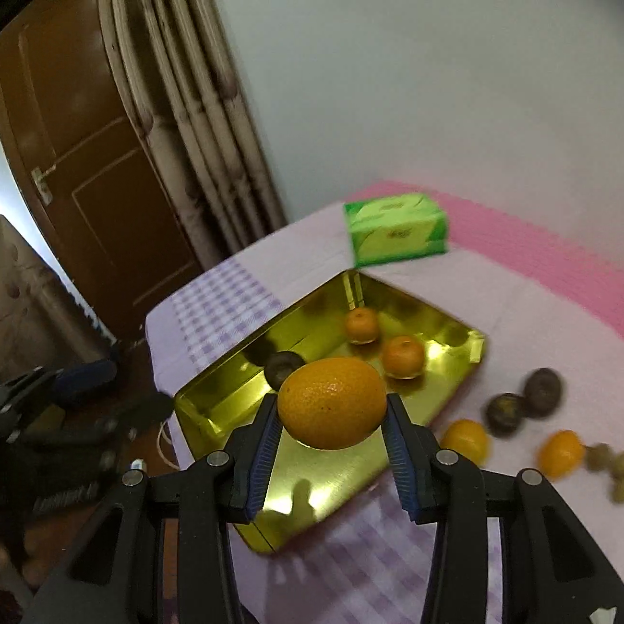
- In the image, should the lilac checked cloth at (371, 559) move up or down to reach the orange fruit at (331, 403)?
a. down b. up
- b
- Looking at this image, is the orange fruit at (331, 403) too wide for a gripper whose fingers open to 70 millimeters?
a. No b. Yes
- a
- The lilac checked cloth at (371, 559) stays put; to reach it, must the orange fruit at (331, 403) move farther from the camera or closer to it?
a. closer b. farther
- b
